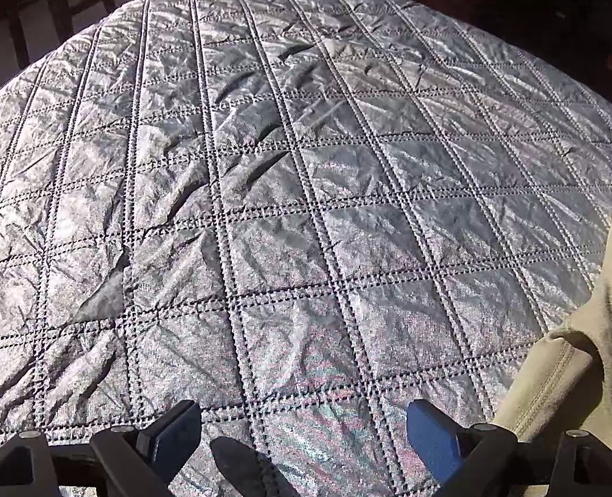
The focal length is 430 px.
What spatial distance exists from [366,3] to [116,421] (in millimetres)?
426

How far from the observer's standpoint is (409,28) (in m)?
0.36

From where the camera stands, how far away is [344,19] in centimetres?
35.8

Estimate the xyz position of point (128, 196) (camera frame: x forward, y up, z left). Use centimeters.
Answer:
(22.3, 3.2, 10.0)

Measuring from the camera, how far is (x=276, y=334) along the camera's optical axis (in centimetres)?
18.0

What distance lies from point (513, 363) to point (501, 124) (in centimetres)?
18.7

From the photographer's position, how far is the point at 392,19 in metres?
0.36

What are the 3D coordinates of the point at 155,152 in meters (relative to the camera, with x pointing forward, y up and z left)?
(0.241, 0.061, 0.091)

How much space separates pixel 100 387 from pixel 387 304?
0.14 meters

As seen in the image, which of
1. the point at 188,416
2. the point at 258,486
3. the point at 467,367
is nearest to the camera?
the point at 188,416

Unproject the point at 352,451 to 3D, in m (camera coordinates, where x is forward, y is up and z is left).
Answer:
(0.151, -0.079, -0.019)

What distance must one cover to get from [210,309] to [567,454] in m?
0.15

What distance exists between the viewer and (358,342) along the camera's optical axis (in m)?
0.18

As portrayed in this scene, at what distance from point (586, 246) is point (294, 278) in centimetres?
18.4

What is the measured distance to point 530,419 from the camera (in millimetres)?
147

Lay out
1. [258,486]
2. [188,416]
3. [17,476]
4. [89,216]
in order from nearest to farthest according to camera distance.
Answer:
[17,476] < [188,416] < [258,486] < [89,216]

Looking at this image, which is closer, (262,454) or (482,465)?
(482,465)

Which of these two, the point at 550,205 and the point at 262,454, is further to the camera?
the point at 550,205

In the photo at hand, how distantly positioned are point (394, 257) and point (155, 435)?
5.67 inches

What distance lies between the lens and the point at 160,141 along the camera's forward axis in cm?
24.6

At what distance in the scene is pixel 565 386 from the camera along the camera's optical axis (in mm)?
152

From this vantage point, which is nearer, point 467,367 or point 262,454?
point 262,454

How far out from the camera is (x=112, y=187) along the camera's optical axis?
0.23 m
